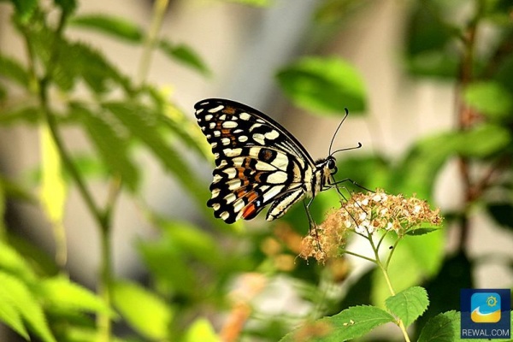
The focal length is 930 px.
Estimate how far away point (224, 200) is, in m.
0.32
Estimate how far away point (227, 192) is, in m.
0.32
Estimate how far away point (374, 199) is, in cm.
28.9
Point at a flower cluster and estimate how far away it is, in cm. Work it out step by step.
Location: (367, 221)
Endpoints: (303, 241), (437, 209)
Size in the image = √((437 − 303)² + (241 − 209)²) = 138 px
True size ≈ 4.3 cm
Distance from the camera = focal length × true size / size in the image = 930 × 4.3 / 138 = 29.0 cm
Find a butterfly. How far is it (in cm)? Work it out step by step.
Location: (257, 163)
Endpoints: (194, 107), (310, 203)
Size in the image = √((310 − 194)² + (203 − 107)²) = 151 px
True size ≈ 5.2 cm
Distance from the camera = focal length × true size / size in the image = 930 × 5.2 / 151 = 32.0 cm
